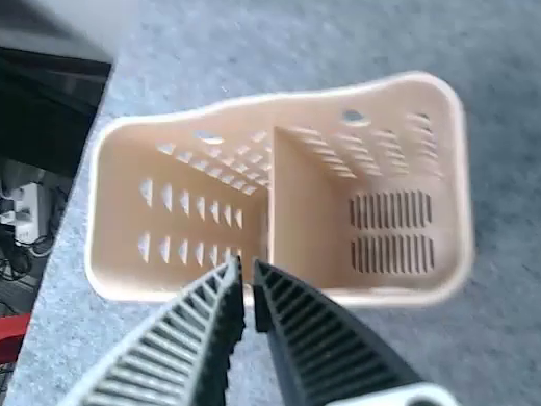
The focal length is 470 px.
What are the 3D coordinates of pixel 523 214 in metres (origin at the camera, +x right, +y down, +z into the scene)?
(0.151, 0.007, 0.277)

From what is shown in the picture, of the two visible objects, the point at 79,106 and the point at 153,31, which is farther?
the point at 79,106

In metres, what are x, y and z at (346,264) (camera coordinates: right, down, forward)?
(0.048, 0.039, 0.292)

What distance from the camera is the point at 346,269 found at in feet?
0.95

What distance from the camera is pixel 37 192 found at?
122.6cm

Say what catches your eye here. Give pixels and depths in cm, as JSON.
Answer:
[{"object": "tan basket", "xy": [413, 208], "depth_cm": 28.8}]

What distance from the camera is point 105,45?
1009mm

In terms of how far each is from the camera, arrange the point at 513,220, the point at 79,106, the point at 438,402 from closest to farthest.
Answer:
the point at 438,402 → the point at 513,220 → the point at 79,106

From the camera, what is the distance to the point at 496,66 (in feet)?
0.97

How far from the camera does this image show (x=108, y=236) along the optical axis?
0.21 m

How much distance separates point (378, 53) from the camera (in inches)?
12.79

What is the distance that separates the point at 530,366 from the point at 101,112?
1.190 ft

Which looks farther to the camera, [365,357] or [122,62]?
[122,62]

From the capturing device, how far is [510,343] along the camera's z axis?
0.884ft

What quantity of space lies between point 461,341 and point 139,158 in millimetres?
212

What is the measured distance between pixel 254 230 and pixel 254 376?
9.9 centimetres

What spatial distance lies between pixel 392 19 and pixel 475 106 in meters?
0.09

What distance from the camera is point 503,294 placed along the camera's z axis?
27.5cm
